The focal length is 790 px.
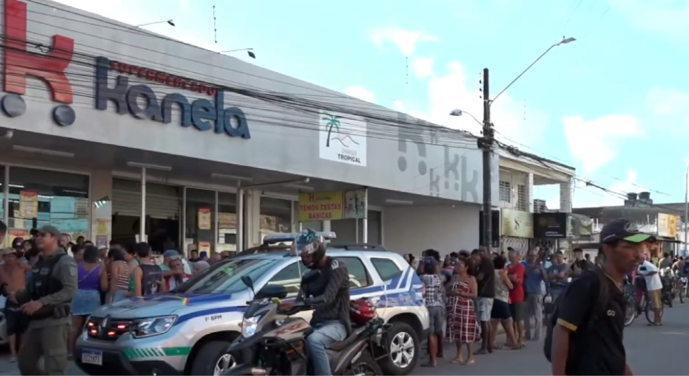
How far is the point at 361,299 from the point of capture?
9078mm

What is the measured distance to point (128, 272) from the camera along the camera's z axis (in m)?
11.0

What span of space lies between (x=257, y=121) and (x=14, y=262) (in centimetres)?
727

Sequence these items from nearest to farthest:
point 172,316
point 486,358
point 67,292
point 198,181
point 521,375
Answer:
point 67,292, point 172,316, point 521,375, point 486,358, point 198,181

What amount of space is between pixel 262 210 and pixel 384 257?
12.3 m

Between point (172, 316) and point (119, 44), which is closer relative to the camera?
point (172, 316)

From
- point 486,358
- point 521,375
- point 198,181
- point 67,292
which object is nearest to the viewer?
point 67,292

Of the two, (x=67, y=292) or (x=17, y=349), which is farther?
(x=17, y=349)

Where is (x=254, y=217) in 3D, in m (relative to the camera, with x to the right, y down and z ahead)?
(-2.54, 0.84, 22.36)

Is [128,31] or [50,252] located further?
[128,31]

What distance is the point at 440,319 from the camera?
1202 centimetres

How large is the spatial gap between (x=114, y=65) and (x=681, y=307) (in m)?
19.0

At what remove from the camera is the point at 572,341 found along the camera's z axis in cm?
425

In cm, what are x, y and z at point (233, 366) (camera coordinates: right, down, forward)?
(-96, 156, 688)

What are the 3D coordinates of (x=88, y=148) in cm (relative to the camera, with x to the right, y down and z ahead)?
(-482, -74, 1488)

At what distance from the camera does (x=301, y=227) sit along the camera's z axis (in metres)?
24.0

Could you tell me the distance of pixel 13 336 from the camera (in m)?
11.2

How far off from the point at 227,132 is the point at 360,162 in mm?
4924

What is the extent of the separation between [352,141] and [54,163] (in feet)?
23.9

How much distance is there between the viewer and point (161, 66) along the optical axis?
15195mm

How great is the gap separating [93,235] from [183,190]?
3349 millimetres

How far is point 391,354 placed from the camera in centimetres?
1022

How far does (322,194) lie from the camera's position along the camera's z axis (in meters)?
21.5
